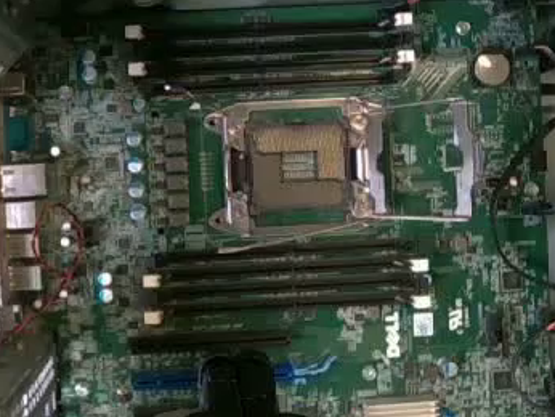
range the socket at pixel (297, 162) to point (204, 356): 0.123 meters
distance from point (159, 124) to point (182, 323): 0.114 meters
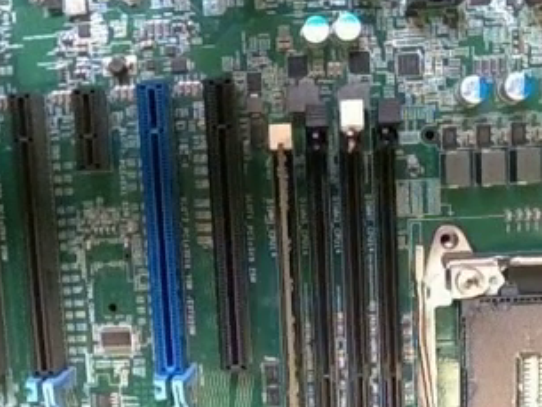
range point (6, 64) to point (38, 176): 0.038 meters
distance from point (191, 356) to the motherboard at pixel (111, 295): 0.033 meters
